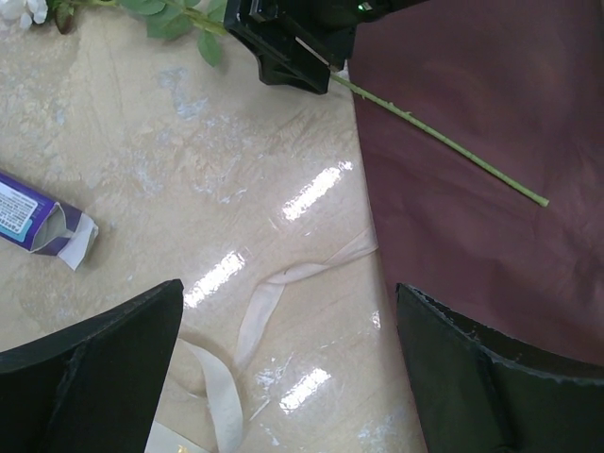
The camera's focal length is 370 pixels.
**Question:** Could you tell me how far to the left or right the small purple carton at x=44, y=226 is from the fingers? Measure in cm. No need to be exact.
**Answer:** From here, 21cm left.

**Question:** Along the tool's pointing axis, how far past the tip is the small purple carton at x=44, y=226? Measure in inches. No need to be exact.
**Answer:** Looks like 5in.

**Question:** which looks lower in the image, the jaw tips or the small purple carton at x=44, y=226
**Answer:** In the image, the jaw tips appear lower than the small purple carton at x=44, y=226.

